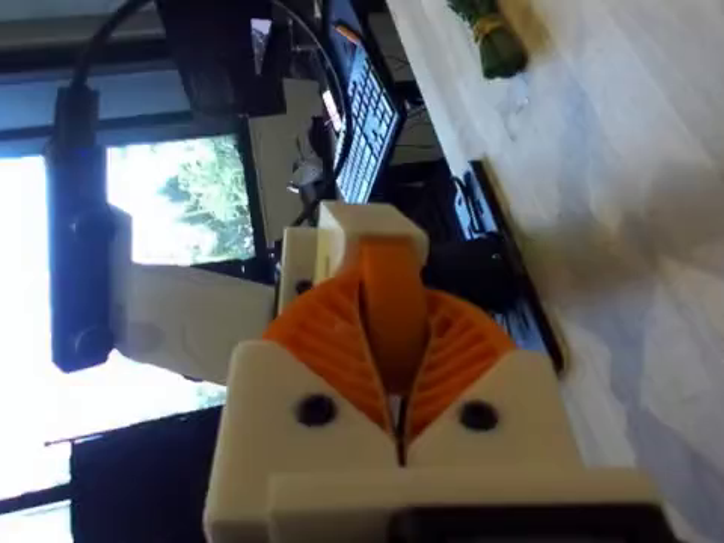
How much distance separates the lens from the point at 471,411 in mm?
141

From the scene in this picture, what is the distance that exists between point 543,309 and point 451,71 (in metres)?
0.249

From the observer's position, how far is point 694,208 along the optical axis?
0.788 ft

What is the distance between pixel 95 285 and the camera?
0.999 ft

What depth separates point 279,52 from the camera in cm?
251.0

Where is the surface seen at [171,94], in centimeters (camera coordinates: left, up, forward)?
(134.4, 125.6, 395.0)

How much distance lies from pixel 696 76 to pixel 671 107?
19 millimetres

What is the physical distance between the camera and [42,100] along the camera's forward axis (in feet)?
12.689

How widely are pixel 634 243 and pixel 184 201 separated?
3674mm

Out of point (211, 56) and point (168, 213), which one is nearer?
point (211, 56)

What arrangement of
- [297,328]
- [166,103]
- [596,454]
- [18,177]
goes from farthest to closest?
[166,103] → [18,177] → [596,454] → [297,328]

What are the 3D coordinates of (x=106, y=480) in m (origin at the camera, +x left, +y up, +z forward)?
(0.883, -0.725, 1.968)

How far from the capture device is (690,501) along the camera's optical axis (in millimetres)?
280

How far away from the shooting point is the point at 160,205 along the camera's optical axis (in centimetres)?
367.0

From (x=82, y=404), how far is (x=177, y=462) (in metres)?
0.926

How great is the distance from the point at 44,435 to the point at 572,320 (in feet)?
9.016

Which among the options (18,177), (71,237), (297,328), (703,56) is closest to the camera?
(297,328)

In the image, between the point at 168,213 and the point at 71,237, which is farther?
the point at 168,213

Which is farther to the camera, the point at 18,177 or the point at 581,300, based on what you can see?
the point at 18,177

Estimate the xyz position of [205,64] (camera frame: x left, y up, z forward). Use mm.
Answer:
(743, 994, 2659)

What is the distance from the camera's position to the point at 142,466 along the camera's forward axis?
196.8cm

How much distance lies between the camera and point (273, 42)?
246.6cm

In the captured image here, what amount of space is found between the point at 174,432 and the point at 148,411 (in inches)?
26.60
